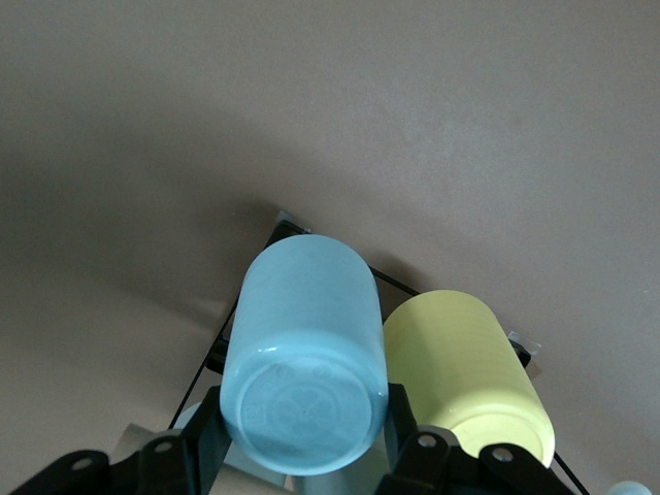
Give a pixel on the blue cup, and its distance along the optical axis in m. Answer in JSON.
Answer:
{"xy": [304, 355], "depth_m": 0.136}

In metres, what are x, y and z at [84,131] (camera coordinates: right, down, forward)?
(-0.172, -0.083, 0.274)

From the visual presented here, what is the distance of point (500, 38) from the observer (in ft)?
0.88

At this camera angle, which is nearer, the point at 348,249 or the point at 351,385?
the point at 351,385

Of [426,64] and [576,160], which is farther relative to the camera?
[576,160]

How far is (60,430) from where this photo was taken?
0.34 metres

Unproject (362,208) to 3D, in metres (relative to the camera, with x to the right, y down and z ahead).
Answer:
(0.022, -0.032, 0.295)

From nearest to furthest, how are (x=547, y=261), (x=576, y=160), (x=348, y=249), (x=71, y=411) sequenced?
(x=348, y=249) → (x=576, y=160) → (x=547, y=261) → (x=71, y=411)

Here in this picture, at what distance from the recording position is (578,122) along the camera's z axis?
0.28 meters

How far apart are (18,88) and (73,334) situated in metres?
0.18

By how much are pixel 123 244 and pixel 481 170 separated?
0.27 m

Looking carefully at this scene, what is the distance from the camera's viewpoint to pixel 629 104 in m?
0.28

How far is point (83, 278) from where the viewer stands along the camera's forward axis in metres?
0.30

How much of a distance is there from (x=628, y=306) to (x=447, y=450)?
300mm

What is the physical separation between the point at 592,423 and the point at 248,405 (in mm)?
352

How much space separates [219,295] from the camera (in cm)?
30.9

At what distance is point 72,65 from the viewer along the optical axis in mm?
262

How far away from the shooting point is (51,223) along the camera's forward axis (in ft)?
0.95
